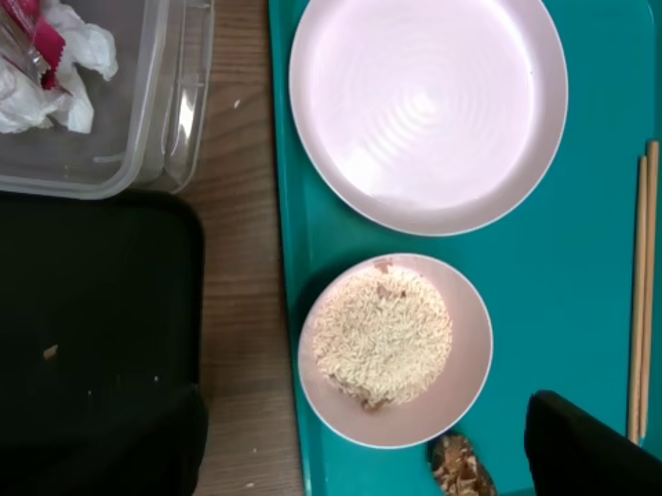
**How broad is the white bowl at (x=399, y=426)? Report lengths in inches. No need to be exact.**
around 5 inches

